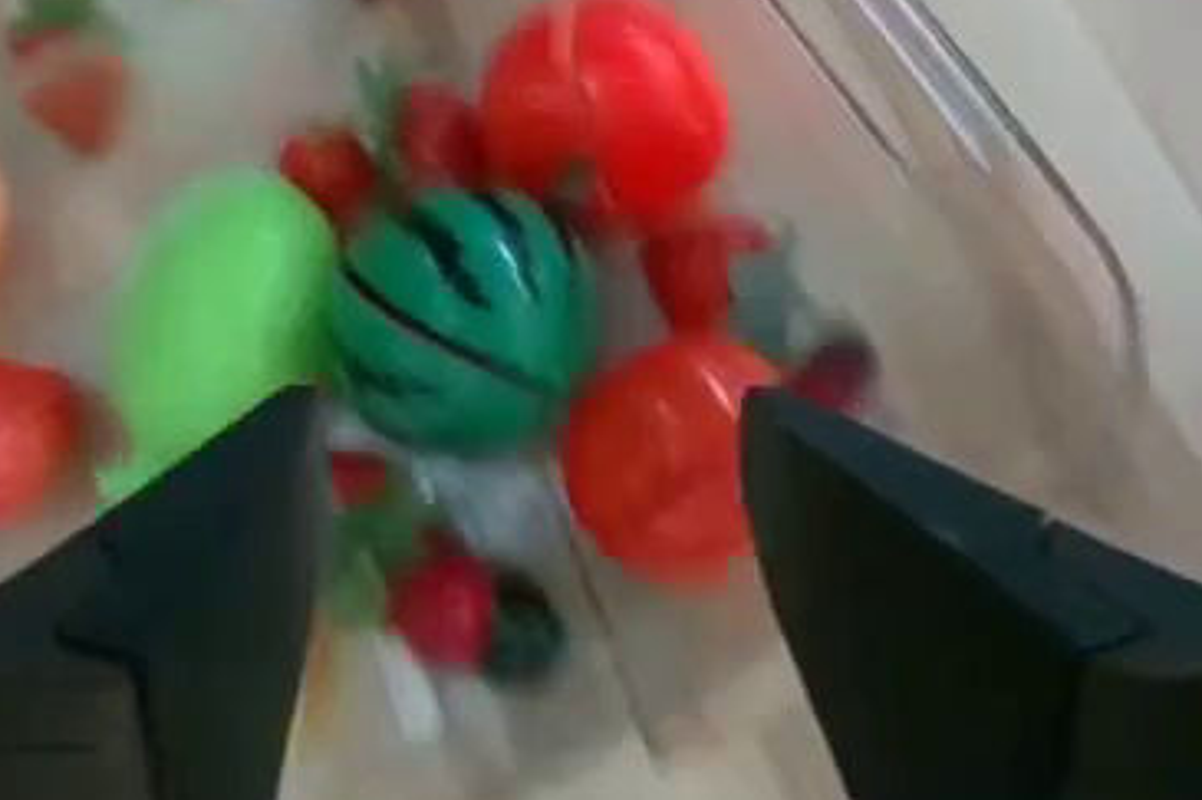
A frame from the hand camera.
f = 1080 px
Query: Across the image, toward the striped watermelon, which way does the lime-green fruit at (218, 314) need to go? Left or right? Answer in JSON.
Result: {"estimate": "right"}
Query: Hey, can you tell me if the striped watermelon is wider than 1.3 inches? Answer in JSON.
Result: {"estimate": true}
